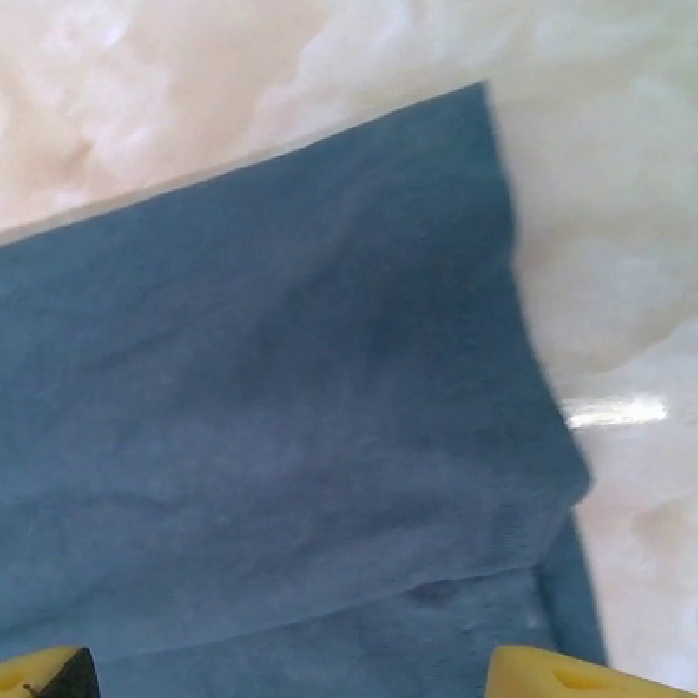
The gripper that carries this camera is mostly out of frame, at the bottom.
Question: what's the in-plane offset to the shirt near (167, 401) from the tool tip's line
Answer: 30 mm to the left, 2 mm up

Question: Along the tool's pointing axis, how far past the tip is the shirt near (167, 401)?
Answer: 90 mm

